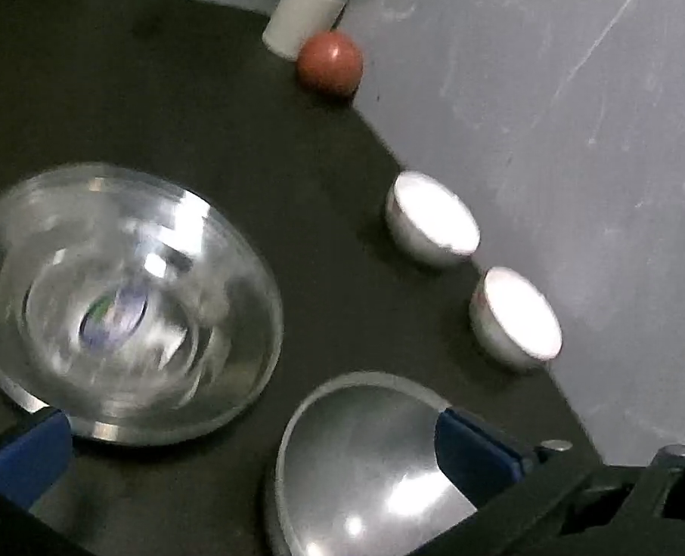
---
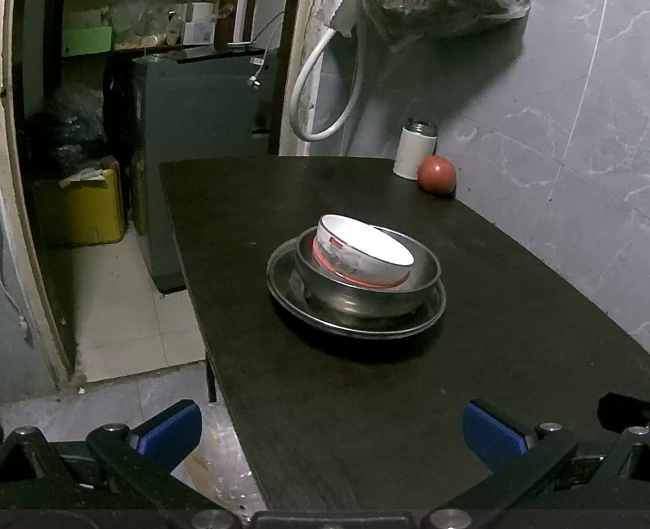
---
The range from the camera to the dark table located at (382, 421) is 27.9 centimetres.
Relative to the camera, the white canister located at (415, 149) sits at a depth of 72.8 centimetres.
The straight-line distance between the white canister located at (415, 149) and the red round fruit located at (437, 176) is 8.4 centimetres.
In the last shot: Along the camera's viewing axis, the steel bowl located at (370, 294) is 32.0 centimetres out.
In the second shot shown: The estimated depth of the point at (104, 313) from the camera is 138.3 centimetres.
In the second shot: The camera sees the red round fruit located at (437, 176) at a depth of 67.7 centimetres.
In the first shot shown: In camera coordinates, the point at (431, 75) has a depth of 53.9 centimetres.
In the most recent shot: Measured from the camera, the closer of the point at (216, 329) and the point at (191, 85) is the point at (216, 329).
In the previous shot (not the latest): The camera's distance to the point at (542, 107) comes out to 45.9 centimetres.
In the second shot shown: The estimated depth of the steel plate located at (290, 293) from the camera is 35.6 centimetres.
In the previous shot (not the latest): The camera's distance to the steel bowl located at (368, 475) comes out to 27.4 centimetres.
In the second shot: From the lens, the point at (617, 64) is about 39.1 centimetres away.
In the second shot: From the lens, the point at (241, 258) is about 43.5 centimetres away.
